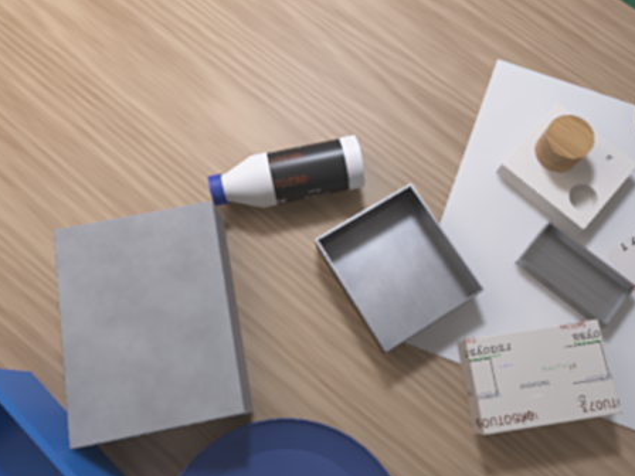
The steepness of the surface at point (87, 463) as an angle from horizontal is 90 degrees.
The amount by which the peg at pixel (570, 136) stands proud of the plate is 3 centimetres.
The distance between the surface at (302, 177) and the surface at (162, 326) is 18 centimetres.
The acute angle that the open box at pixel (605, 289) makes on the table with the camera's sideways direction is 41 degrees.
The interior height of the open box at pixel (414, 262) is 3 centimetres.
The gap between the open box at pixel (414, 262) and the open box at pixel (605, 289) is 5 centimetres.
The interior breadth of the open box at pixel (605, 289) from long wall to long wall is 5 centimetres.
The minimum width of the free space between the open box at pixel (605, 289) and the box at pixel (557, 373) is 1 centimetre.
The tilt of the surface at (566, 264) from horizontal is 0 degrees.
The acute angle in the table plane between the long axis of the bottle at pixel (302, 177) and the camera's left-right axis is 12 degrees.
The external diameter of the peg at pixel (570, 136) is 5 centimetres.
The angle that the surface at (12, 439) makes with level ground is 0 degrees.
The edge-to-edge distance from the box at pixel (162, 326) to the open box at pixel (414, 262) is 9 centimetres.
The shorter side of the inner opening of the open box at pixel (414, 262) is 10 centimetres.
